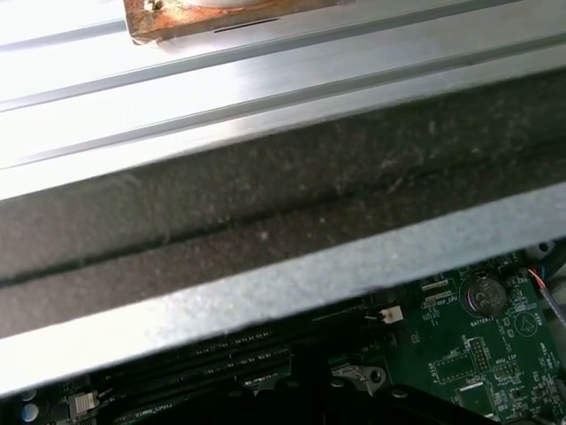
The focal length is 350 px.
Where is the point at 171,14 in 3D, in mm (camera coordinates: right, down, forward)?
(-72, -130, 223)

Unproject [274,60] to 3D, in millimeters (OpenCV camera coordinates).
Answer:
(-6, -103, 230)

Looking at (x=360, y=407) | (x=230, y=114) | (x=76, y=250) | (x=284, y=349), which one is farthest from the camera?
(x=230, y=114)

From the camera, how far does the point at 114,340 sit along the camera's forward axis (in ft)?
0.110

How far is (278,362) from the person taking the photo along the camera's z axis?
0.172 metres

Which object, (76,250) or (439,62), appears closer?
(76,250)

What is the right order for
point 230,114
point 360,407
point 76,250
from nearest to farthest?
1. point 76,250
2. point 360,407
3. point 230,114

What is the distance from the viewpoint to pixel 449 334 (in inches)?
7.08

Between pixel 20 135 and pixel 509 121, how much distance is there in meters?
0.261

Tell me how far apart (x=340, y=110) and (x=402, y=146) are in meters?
0.200

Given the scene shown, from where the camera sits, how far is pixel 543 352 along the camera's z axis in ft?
0.591

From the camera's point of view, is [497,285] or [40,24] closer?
[497,285]

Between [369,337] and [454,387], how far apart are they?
5.0cm

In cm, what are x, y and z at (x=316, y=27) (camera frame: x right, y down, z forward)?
(2.2, -12.8, 23.5)

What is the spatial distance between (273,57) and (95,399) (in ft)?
0.706

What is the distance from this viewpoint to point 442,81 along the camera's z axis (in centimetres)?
23.2

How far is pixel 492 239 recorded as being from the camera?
0.121 feet

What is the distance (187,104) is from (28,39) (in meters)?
0.114

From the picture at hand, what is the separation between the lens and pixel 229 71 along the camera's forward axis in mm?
227

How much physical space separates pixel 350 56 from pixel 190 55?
106 mm

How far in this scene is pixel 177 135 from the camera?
0.718ft

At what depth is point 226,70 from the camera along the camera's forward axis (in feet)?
0.746

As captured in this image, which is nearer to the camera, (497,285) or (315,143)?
(315,143)
